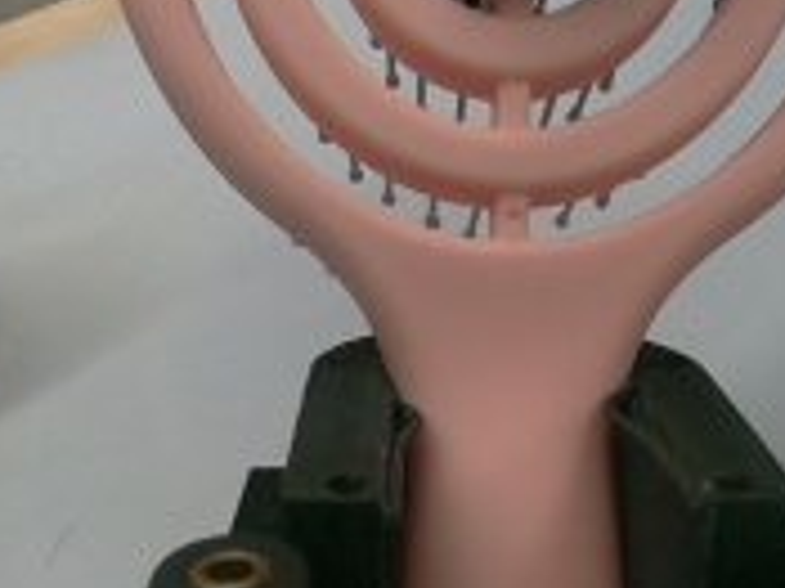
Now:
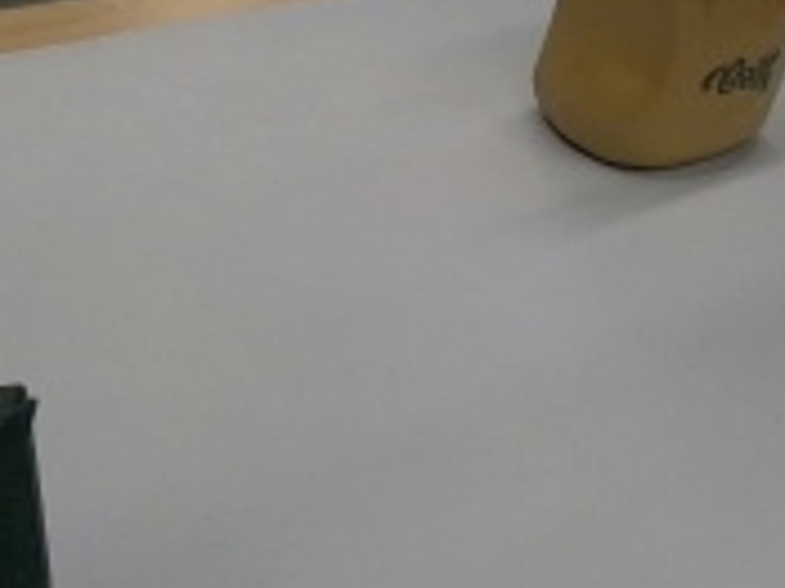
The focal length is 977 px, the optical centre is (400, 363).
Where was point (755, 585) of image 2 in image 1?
out of view
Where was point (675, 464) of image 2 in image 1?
out of view
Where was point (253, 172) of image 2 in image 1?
out of view
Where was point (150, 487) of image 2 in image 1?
out of view
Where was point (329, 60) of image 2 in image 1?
out of view
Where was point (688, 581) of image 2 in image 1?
out of view
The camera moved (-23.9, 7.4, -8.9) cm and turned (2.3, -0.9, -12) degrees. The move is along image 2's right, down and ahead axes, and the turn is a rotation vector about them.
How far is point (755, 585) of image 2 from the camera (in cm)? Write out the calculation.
Match in image 1: out of view, so can't triangulate
Estimated depth ~ 19.9 cm
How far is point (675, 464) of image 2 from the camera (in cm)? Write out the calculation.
Match in image 1: out of view, so can't triangulate
Estimated depth ~ 22.4 cm
